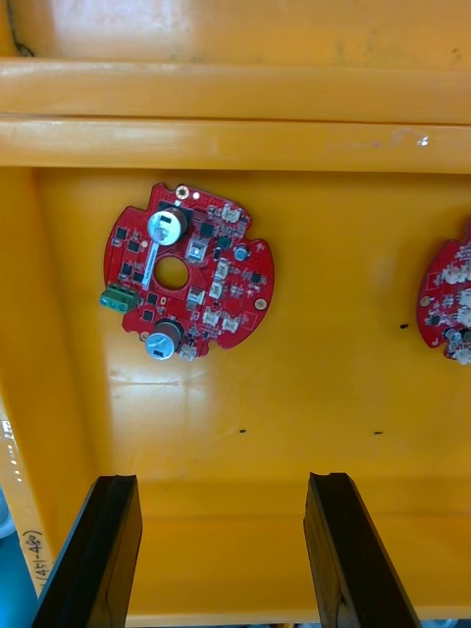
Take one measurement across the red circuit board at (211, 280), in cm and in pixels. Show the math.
Real size ≈ 9.1 cm
Endpoints: (107, 244), (270, 300)
Size in pixels = √((270 − 107)² + (300 − 244)²) = 172 px
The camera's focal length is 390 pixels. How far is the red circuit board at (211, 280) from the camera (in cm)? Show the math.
Distance from the camera = focal length × real size ÷ size in pixels = 390 × 9.1 ÷ 172 = 20.6 cm
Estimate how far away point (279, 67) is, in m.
0.12
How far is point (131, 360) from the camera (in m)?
0.24
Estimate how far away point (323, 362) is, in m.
0.24
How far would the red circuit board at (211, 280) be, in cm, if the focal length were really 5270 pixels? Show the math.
Distance from the camera = focal length × real size ÷ size in pixels = 5270 × 9.1 ÷ 172 = 278.8 cm
